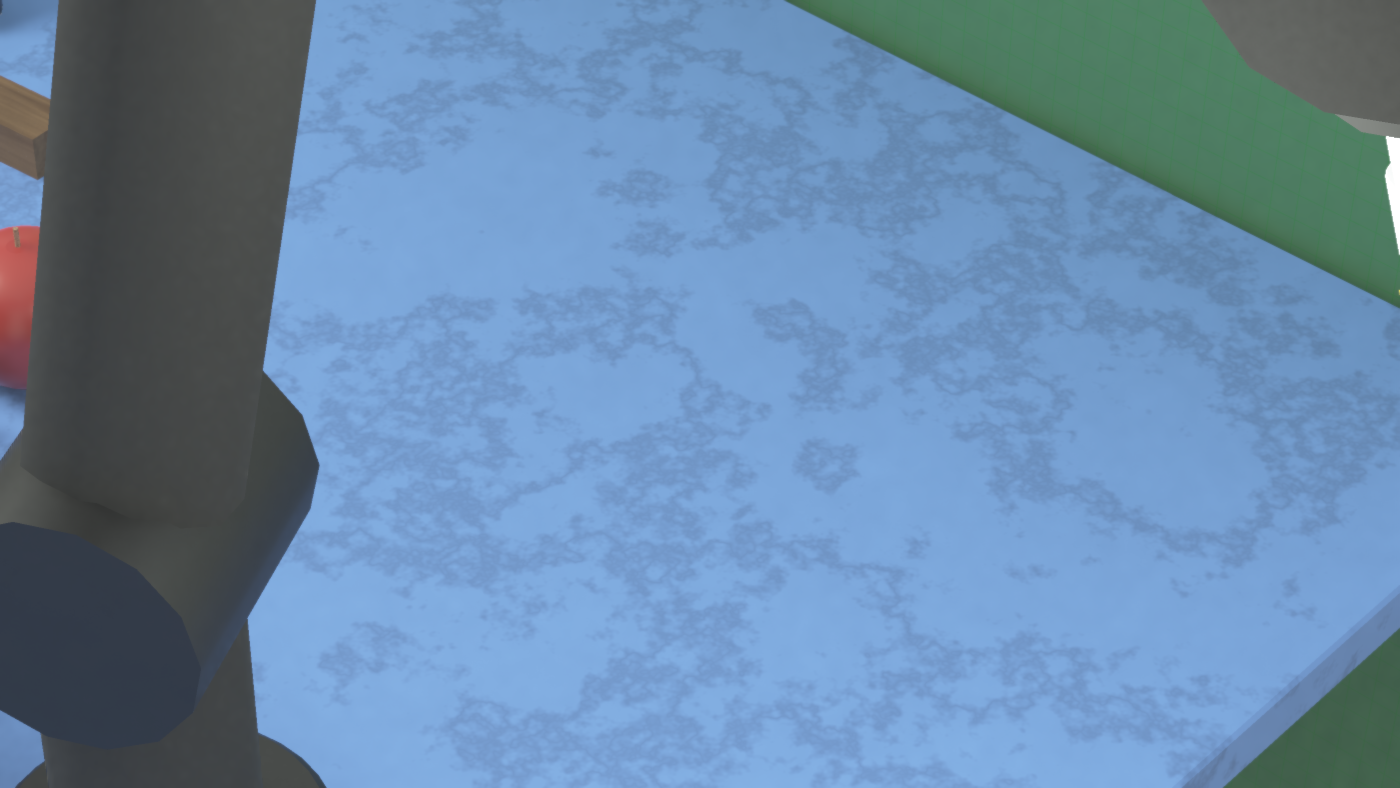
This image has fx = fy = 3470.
Depth reading at pixel [750, 613] in metres?
1.53m

For this image, determine the depth of pixel [173, 55]. Answer in metres.
1.08m

What's the distance from my viewpoint to pixel [221, 706] in metres?
1.30m

Tell me the distance between the camera and pixel [141, 133]. Answer in metres.
1.10m

